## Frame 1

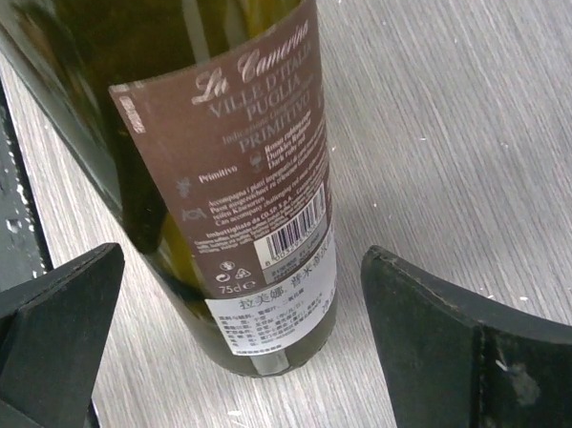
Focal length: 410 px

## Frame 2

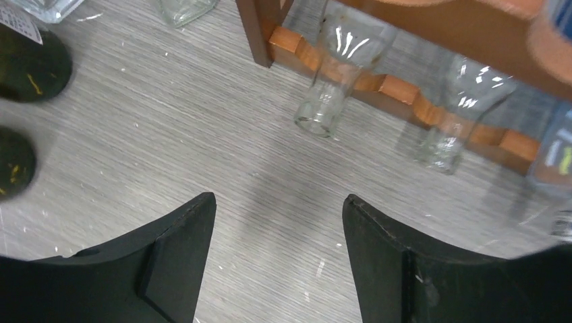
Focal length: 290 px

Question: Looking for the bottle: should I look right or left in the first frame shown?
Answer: left

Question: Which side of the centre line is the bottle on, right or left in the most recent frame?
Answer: left

